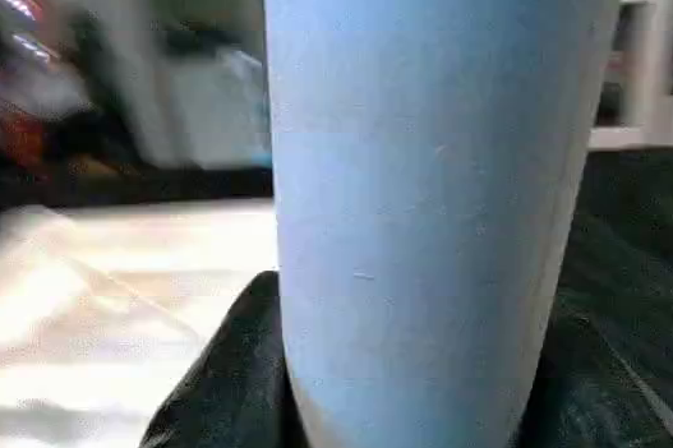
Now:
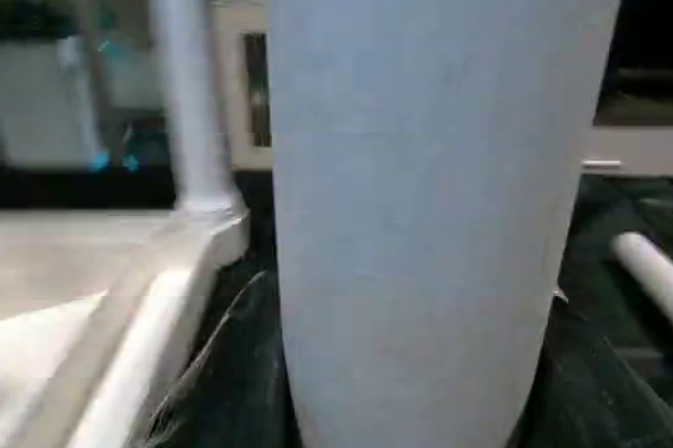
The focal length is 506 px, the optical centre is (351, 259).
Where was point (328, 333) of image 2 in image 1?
moved
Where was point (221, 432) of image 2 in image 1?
on the gripper
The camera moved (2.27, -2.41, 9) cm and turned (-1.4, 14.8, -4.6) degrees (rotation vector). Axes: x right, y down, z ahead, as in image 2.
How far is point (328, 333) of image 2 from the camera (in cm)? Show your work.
Match in image 1: it moved, so can't triangulate
Depth by eye ~ 6.0 cm
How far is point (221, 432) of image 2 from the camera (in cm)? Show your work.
Match in image 1: it moves with the camera, so can't triangulate
Depth by eye ~ 5.3 cm
